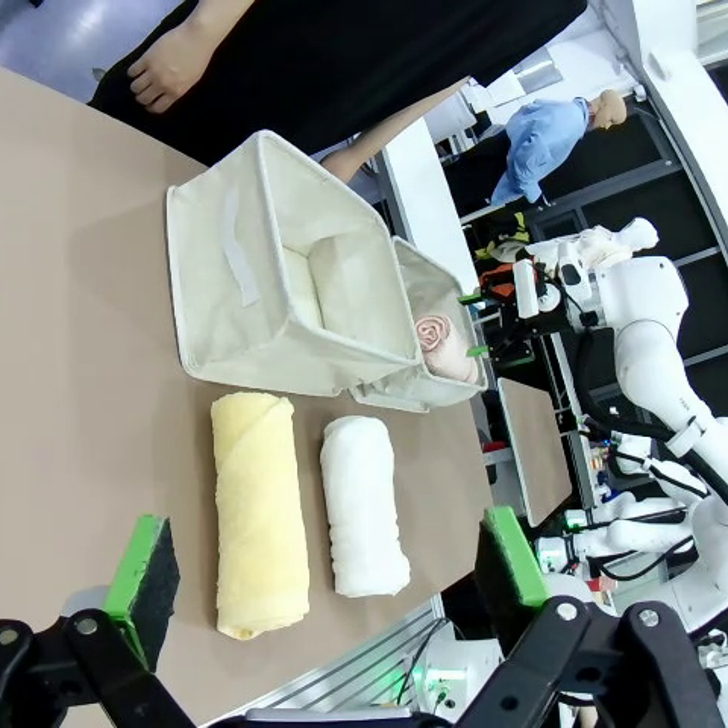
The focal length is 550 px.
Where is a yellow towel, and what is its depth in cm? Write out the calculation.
Location: (251, 508)
Endpoints: (257, 393), (263, 632)
Apparent span = √((263 − 257)² + (632 − 393)²) = 239 px
True span ≈ 21.1 cm
Distance = focal length × true span / apparent span = 550 × 21.1 / 239 = 48.6 cm
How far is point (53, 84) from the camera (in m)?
1.503
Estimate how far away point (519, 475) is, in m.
1.965
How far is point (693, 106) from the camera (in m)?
3.179
